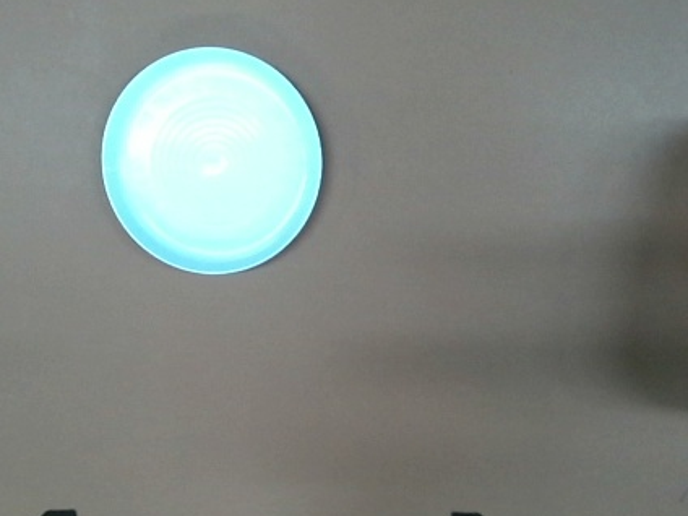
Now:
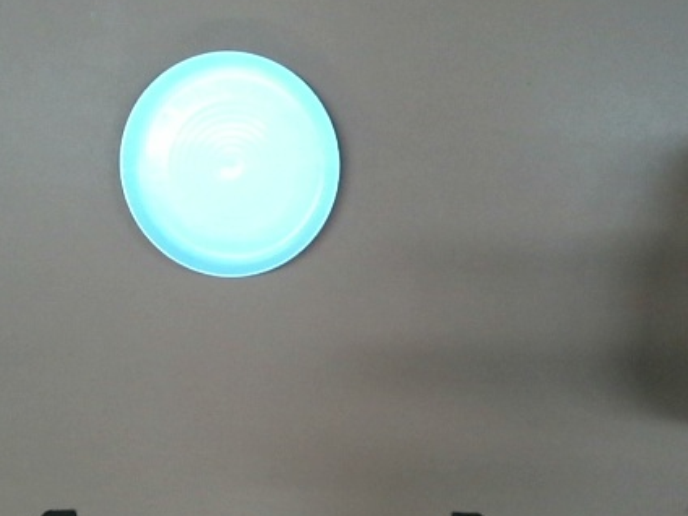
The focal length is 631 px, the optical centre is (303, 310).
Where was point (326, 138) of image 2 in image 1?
[308, 132]
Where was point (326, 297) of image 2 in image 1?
[313, 292]
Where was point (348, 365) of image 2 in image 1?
[336, 360]
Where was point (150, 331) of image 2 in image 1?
[138, 330]
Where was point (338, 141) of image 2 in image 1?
[320, 135]
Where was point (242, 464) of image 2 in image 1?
[234, 461]
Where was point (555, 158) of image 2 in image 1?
[540, 146]
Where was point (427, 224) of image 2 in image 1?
[412, 217]
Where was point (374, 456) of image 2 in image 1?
[365, 451]
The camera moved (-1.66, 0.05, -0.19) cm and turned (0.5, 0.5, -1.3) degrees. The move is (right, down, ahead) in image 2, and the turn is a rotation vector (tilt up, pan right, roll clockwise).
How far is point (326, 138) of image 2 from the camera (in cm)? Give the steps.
Match in image 1: (308, 132)
Lens distortion: small
Corrected for the turn = (308, 132) rotated by (-0.5, -0.5, 1.3) degrees = (306, 138)
Disparity in x = 306 - 326 = -20 px
Pixels from centre = 306 - 303 = 3 px
Depth = (focal length × move right - pixels from centre × move ahead) / disparity = (631 × (-1.66) - 3 × (-0.19)) / (-20) = (-1047.46 - (-0.57)) / (-20) = -1046.89 / (-20) = 52.3 cm
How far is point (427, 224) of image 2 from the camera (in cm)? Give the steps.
Match in image 1: (412, 217)
Lens distortion: small
Corrected for the turn = (412, 217) rotated by (-0.5, -0.5, 1.3) degrees = (408, 225)
Disparity in x = 408 - 427 = -19 px
Pixels from centre = 408 - 303 = 105 px
Depth = (focal length × move right - pixels from centre × move ahead) / disparity = (631 × (-1.66) - 105 × (-0.19)) / (-19) = (-1047.46 - (-19.95)) / (-19) = -1027.51 / (-19) = 54.1 cm
